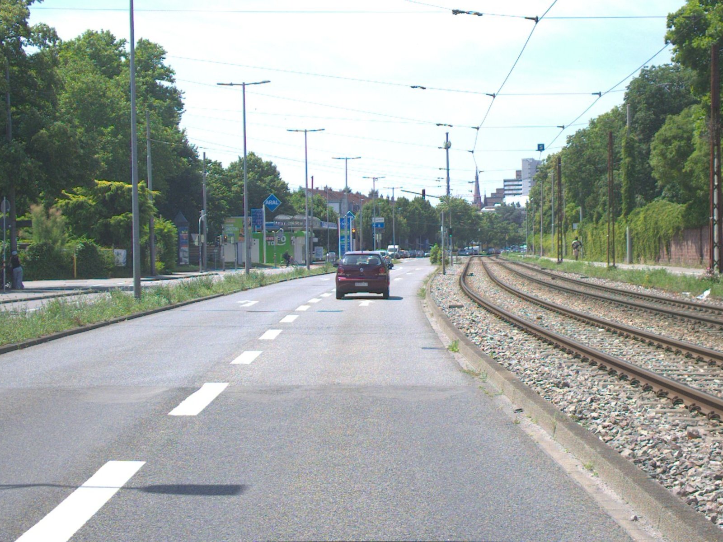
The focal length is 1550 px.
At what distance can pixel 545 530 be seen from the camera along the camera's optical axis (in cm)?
845

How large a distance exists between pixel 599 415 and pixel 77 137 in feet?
195

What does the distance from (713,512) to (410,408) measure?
6.93m

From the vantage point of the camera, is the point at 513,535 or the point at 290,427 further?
the point at 290,427

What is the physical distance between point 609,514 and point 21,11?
66075 millimetres

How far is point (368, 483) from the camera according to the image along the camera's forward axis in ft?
33.6

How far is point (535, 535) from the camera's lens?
8407 mm

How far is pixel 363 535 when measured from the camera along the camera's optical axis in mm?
8386

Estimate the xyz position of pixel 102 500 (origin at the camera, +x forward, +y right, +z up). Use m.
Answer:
(9.47, -1.58, -1.40)

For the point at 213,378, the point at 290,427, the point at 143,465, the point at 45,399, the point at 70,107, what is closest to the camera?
the point at 143,465

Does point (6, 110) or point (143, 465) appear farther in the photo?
point (6, 110)

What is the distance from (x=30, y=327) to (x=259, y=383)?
8078 mm

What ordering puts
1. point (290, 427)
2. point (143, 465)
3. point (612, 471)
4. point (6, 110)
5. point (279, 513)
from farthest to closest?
point (6, 110), point (290, 427), point (143, 465), point (612, 471), point (279, 513)

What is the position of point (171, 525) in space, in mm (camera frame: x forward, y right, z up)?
(8703, -1065, -1418)

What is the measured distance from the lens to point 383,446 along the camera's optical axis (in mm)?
12182

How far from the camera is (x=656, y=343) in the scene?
76.2ft

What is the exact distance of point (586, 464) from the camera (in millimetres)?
10888

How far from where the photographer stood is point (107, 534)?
27.4 ft

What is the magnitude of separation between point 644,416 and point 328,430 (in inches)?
105

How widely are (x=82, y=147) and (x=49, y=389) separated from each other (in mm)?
54680

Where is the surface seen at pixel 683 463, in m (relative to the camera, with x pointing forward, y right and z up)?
(10.13, 2.11, -1.25)

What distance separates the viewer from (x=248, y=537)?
8319mm

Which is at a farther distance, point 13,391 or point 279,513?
point 13,391
